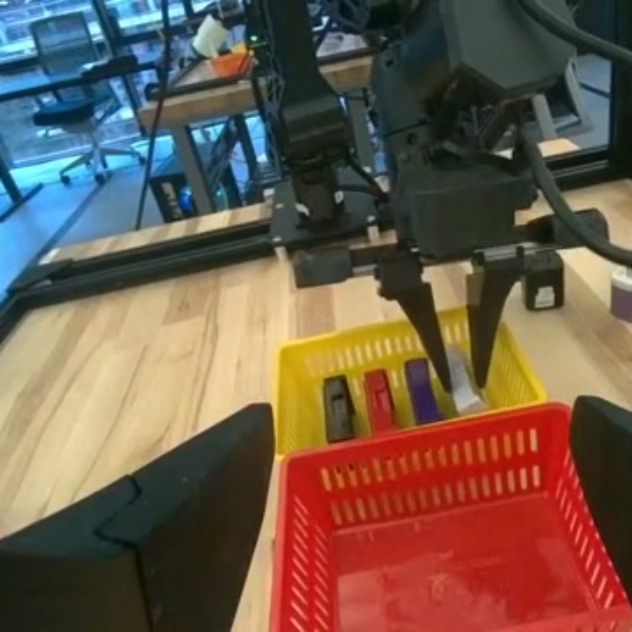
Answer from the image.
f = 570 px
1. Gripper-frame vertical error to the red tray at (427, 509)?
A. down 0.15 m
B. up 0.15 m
A
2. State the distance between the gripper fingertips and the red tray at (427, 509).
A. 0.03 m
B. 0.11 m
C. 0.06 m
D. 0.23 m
D
